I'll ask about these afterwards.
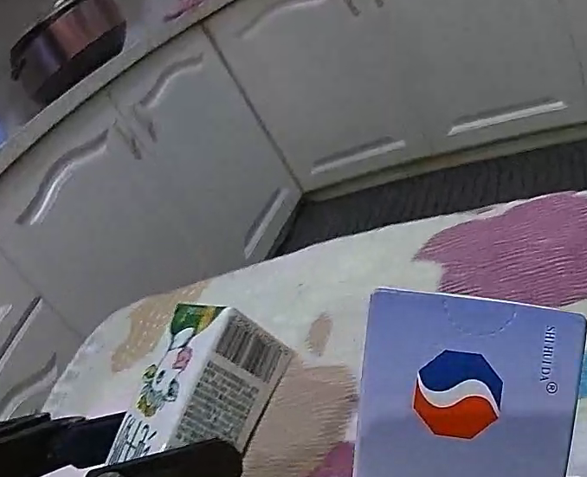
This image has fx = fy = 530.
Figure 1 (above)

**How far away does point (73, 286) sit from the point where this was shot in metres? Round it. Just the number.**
1.0

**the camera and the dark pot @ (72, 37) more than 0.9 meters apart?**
yes

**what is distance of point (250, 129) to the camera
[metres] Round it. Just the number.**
1.6

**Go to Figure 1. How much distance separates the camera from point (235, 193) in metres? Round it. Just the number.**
1.5

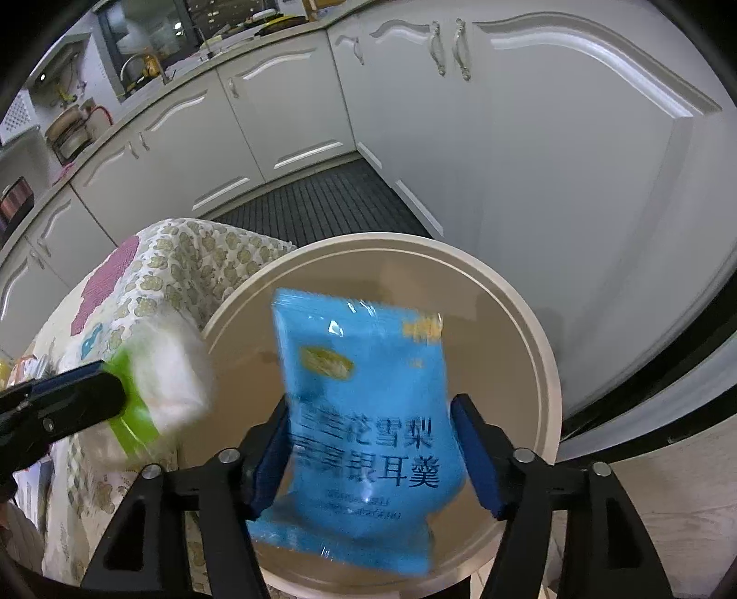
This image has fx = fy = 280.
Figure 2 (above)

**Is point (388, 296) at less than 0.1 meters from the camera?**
no

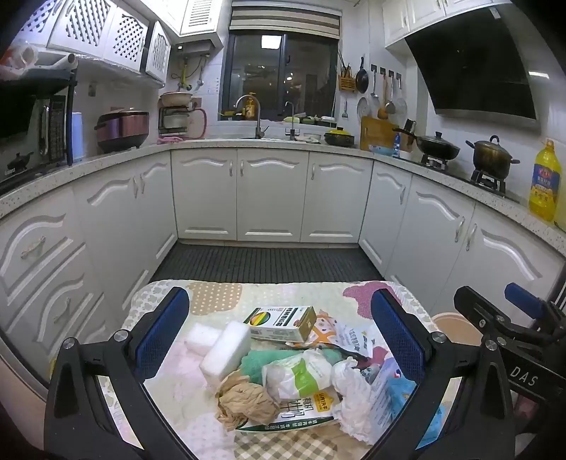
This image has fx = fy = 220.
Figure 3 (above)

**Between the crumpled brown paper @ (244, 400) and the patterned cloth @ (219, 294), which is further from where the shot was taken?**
patterned cloth

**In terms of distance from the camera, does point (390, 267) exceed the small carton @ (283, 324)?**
yes

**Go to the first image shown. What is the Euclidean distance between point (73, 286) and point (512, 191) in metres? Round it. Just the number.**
1.0

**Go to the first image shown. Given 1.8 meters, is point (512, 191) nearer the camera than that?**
yes

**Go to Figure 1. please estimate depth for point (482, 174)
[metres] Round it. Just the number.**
1.4

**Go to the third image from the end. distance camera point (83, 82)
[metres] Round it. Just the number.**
1.1

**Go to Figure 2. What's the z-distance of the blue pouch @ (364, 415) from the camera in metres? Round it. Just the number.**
0.1

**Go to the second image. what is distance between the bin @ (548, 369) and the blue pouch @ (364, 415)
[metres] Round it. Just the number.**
0.1

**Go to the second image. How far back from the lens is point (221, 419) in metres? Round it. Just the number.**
0.2

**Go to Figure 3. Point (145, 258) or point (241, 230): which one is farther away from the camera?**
point (241, 230)

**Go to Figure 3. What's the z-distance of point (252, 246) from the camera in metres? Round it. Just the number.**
1.6

